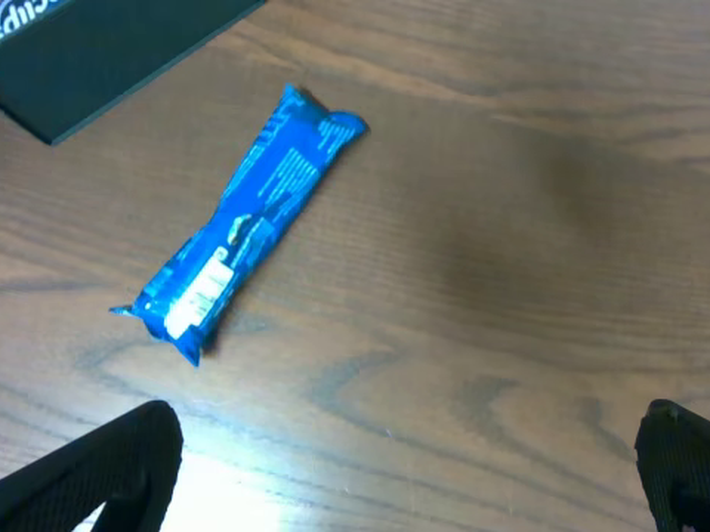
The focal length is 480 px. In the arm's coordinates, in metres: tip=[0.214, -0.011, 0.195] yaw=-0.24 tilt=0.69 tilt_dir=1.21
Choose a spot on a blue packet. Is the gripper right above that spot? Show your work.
Blue packet: pixel (181, 302)
Spot straight below the gripper: (370, 406)
Error right in the image ≈ -0.105 m
Error up in the image ≈ 0.056 m
Image right, in the arm's axes = (cos(yaw), sin(yaw)) = (cos(-0.24), sin(-0.24)) = (0.971, -0.238)
Image up, in the arm's axes = (-sin(yaw), cos(yaw)) = (0.238, 0.971)
Move = error right × image right + error up × image up = -0.105 × (0.971, -0.238) + 0.056 × (0.238, 0.971) = (-0.089, 0.079) m
New position = tip + move = (0.214, -0.011) + (-0.089, 0.079) = (0.125, 0.068) m
Length of the move = √((-0.089)² + 0.079²) = 0.119 m
Lined up (within 0.02 m)? 0.119 ≥ 0.02, so no
